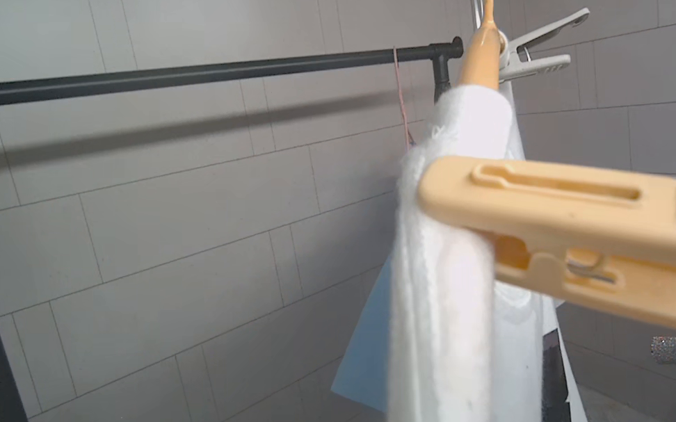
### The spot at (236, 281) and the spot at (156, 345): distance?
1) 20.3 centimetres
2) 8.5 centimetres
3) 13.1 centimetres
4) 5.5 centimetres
3) 13.1 centimetres

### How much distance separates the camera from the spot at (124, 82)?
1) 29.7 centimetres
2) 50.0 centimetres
2) 50.0 centimetres

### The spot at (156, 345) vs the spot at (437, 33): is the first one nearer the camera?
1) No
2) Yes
2) Yes

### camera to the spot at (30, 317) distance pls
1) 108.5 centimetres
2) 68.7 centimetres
2) 68.7 centimetres

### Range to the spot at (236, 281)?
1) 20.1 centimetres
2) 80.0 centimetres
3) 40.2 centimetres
2) 80.0 centimetres

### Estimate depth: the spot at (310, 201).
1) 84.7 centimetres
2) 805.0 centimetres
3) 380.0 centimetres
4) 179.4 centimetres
1) 84.7 centimetres

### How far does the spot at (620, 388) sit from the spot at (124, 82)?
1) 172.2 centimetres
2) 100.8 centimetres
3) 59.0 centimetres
2) 100.8 centimetres

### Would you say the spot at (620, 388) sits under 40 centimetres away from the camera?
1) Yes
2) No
2) No

